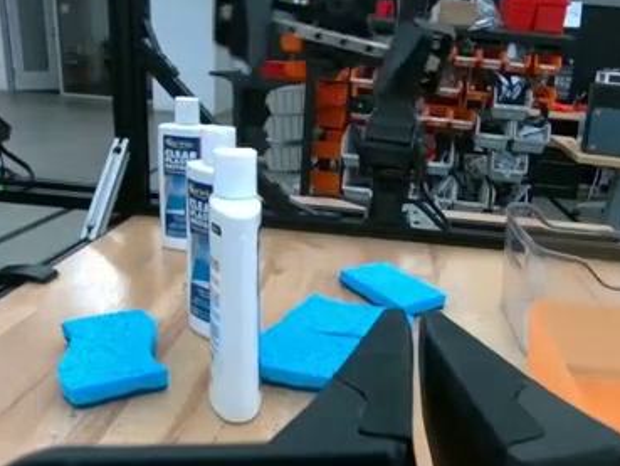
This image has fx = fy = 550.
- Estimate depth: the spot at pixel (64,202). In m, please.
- 0.734 m
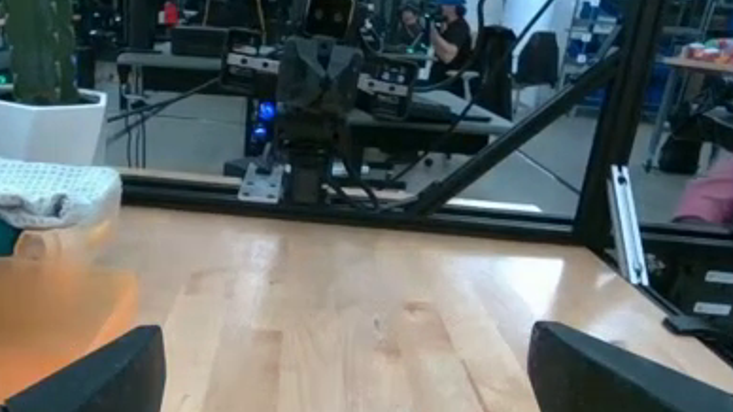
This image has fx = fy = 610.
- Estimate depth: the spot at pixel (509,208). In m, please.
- 0.878 m
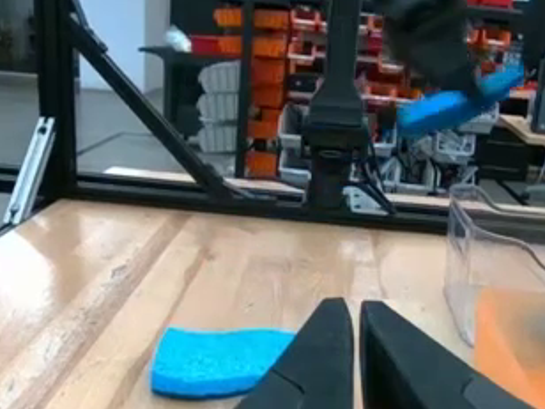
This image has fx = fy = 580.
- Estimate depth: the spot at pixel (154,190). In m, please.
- 0.807 m
